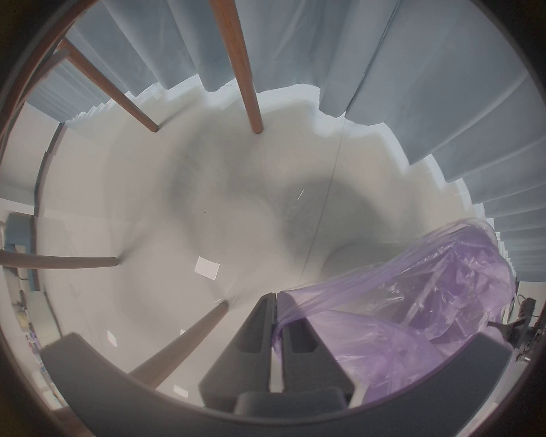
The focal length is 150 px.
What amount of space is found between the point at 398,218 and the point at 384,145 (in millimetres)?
197

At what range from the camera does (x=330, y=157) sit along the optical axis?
31.4 cm

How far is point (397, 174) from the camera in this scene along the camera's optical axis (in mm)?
303

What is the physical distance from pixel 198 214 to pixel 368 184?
1.310 ft

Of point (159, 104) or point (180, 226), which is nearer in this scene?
point (180, 226)

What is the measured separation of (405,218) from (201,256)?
1.629 feet

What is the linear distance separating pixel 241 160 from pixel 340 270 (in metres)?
0.327

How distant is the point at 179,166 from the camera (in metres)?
0.328

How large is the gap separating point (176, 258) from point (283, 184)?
301mm

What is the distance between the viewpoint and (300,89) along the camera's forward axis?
336 millimetres

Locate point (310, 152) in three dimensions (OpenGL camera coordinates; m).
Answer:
(0.087, 0.152, -0.316)

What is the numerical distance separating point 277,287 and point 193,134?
1.432 feet

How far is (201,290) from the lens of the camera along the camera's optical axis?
293 mm

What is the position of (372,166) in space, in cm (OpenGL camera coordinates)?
(24.5, 12.7, -30.8)

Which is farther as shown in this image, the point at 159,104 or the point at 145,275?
the point at 159,104

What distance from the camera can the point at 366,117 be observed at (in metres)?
0.269

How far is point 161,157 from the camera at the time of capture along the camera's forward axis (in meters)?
0.334

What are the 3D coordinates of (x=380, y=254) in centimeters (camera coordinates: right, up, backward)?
(24.8, -8.2, -28.7)

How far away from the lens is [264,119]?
0.331 m

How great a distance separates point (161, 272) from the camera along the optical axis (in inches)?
11.81

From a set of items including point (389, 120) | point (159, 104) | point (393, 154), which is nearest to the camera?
point (389, 120)

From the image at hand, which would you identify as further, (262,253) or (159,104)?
(159,104)

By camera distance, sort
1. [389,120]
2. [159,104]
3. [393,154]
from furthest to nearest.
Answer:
[159,104] > [393,154] > [389,120]
